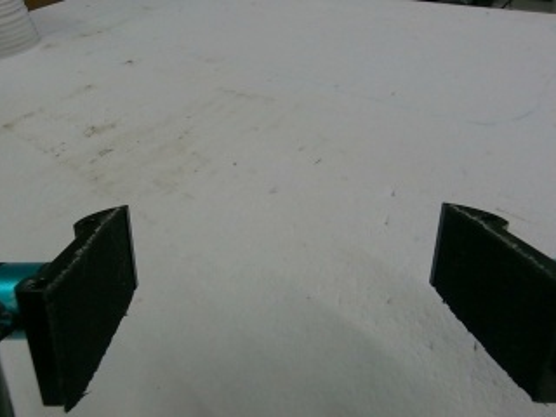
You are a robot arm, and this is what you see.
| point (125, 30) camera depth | 391 millimeters |
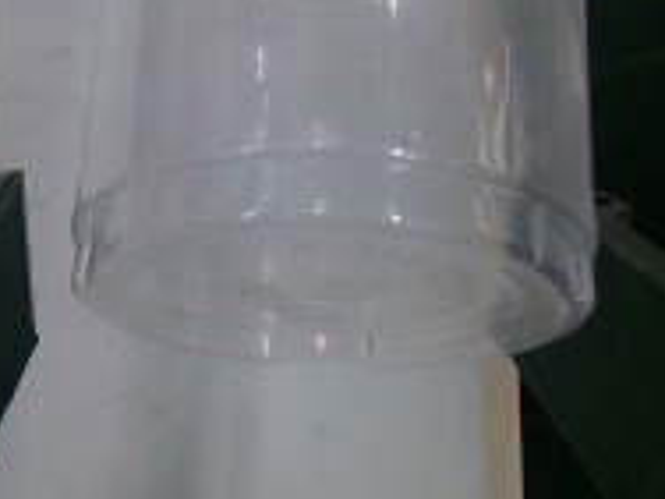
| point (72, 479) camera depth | 190 millimeters |
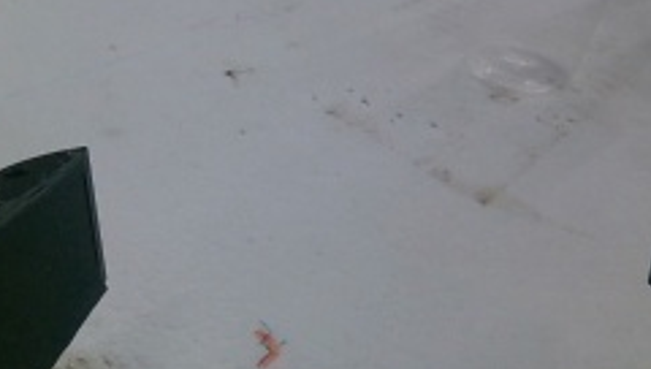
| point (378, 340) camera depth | 153 millimeters |
